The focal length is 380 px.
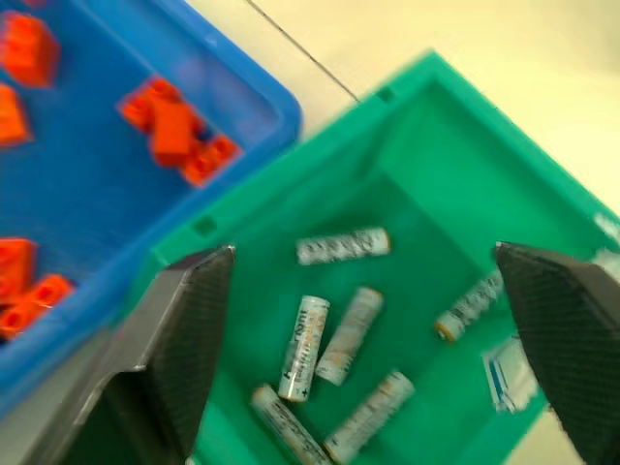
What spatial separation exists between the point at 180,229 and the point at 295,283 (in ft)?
0.310

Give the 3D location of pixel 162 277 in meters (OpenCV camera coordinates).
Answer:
(-0.027, 0.009, 0.072)

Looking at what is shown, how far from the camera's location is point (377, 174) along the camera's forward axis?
0.239 metres

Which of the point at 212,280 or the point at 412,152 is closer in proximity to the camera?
the point at 212,280

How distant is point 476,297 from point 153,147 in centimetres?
19.9

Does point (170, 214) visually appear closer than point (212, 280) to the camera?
No

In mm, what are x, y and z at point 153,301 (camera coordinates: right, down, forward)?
(-26, 12, 66)

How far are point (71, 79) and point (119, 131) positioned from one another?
0.049m

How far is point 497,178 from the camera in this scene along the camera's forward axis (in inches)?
7.14

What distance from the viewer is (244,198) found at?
141 millimetres

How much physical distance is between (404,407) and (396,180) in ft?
0.430

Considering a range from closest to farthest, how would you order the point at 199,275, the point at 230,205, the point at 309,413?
the point at 199,275 → the point at 230,205 → the point at 309,413

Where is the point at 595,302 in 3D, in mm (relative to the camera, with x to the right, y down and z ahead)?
(50, 12, 65)

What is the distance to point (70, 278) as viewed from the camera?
0.194 metres

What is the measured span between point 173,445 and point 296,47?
0.870 ft

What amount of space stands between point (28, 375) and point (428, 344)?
0.184 metres

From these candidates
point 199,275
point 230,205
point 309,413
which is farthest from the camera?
point 309,413

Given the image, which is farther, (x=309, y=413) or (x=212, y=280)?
(x=309, y=413)

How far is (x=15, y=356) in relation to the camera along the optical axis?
0.421 ft

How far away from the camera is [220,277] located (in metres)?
0.089

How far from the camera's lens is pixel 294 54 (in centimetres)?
26.7

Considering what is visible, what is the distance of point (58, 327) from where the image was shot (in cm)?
13.2

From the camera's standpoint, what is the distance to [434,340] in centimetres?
21.2
